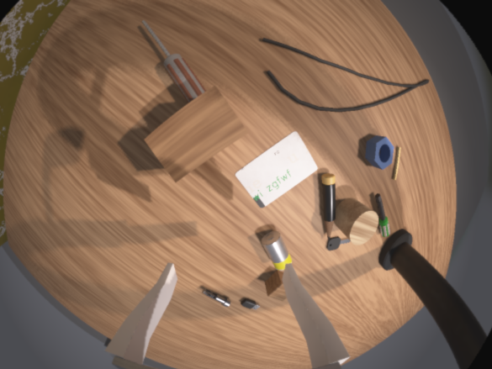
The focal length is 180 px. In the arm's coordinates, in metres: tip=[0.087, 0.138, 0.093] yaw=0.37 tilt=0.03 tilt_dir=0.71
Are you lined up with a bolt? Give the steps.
Bolt: pixel (222, 299)
Spot straight below the gripper: (229, 220)
Offset right in the picture ≈ -0.014 m
Offset up in the picture ≈ -0.143 m
Picture right, in the arm's axes = (cos(yaw), sin(yaw)) = (cos(0.37), sin(0.37)) = (0.932, 0.362)
Picture up, in the arm's axes = (-sin(yaw), cos(yaw)) = (-0.362, 0.932)
Move = offset right × picture right + offset up × picture up = -0.014 × (0.932, 0.362) + (-0.143) × (-0.362, 0.932) = (0.039, -0.138) m
New position = tip + move = (0.087, 0.138) + (0.039, -0.138) = (0.126, 0.000) m
Distance to move = √(0.039² + (-0.138)²) = 0.143 m
Lined up (within 0.02 m)? 0.143 ≥ 0.02, so no
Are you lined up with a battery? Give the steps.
Battery: pixel (276, 250)
Spot straight below the gripper: (229, 220)
Offset right in the picture ≈ 0.057 m
Offset up in the picture ≈ -0.028 m
Picture right, in the arm's axes = (cos(yaw), sin(yaw)) = (cos(0.37), sin(0.37)) = (0.932, 0.362)
Picture up, in the arm's axes = (-sin(yaw), cos(yaw)) = (-0.362, 0.932)
Move = offset right × picture right + offset up × picture up = 0.057 × (0.932, 0.362) + (-0.028) × (-0.362, 0.932) = (0.063, -0.005) m
New position = tip + move = (0.087, 0.138) + (0.063, -0.005) = (0.150, 0.133) m
Distance to move = √(0.063² + (-0.005)²) = 0.063 m
Lined up (within 0.02 m)? 0.063 ≥ 0.02, so no
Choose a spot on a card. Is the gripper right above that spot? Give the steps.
Card: pixel (277, 170)
Spot straight below the gripper: (229, 220)
Offset right in the picture ≈ 0.057 m
Offset up in the picture ≈ 0.063 m
Picture right, in the arm's axes = (cos(yaw), sin(yaw)) = (cos(0.37), sin(0.37)) = (0.932, 0.362)
Picture up, in the arm's axes = (-sin(yaw), cos(yaw)) = (-0.362, 0.932)
Move = offset right × picture right + offset up × picture up = 0.057 × (0.932, 0.362) + 0.063 × (-0.362, 0.932) = (0.030, 0.079) m
New position = tip + move = (0.087, 0.138) + (0.030, 0.079) = (0.117, 0.217) m
Distance to move = √(0.030² + 0.079²) = 0.085 m
Lined up (within 0.02 m)? 0.085 ≥ 0.02, so no
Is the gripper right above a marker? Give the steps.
Marker: pixel (329, 202)
Spot straight below the gripper: (229, 220)
Offset right in the picture ≈ 0.123 m
Offset up in the picture ≈ 0.029 m
Picture right, in the arm's axes = (cos(yaw), sin(yaw)) = (cos(0.37), sin(0.37)) = (0.932, 0.362)
Picture up, in the arm's axes = (-sin(yaw), cos(yaw)) = (-0.362, 0.932)
Move = offset right × picture right + offset up × picture up = 0.123 × (0.932, 0.362) + 0.029 × (-0.362, 0.932) = (0.104, 0.072) m
New position = tip + move = (0.087, 0.138) + (0.104, 0.072) = (0.191, 0.210) m
Distance to move = √(0.104² + 0.072²) = 0.126 m
Lined up (within 0.02 m)? 0.126 ≥ 0.02, so no
